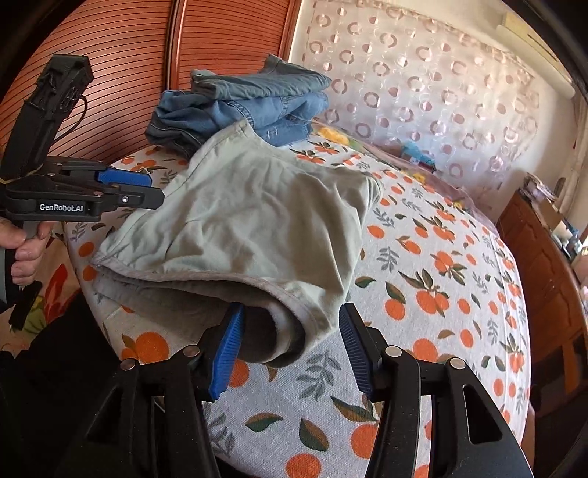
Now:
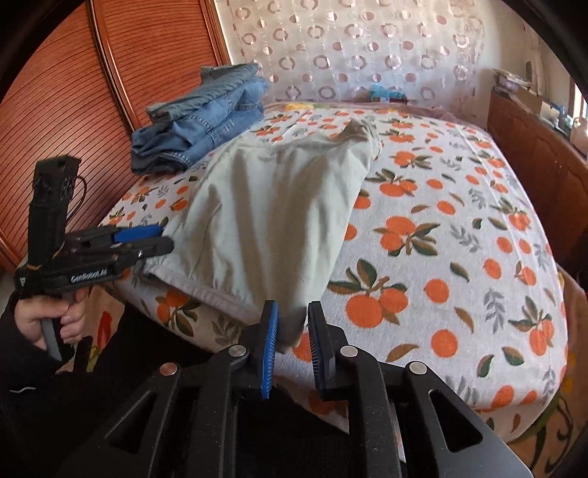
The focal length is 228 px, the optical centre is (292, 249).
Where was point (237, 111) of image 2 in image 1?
[286, 120]
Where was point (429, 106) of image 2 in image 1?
[453, 183]
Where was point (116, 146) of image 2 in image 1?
[142, 96]
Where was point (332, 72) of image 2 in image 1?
[376, 113]
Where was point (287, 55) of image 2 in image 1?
[343, 78]
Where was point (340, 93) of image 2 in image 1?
[374, 136]
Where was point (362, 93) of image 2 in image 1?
[395, 145]
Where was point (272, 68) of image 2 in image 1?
hidden
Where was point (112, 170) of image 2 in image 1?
[128, 117]
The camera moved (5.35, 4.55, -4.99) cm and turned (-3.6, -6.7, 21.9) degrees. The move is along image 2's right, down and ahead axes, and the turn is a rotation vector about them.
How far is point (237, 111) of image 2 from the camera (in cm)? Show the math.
Match in image 1: (286, 120)
Lens distortion: too large to triangulate
Depth by eye ≈ 38.9 cm
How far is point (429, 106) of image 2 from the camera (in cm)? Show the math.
Match in image 1: (453, 183)
Lens distortion: too large to triangulate
Depth by eye ≈ 143.5 cm
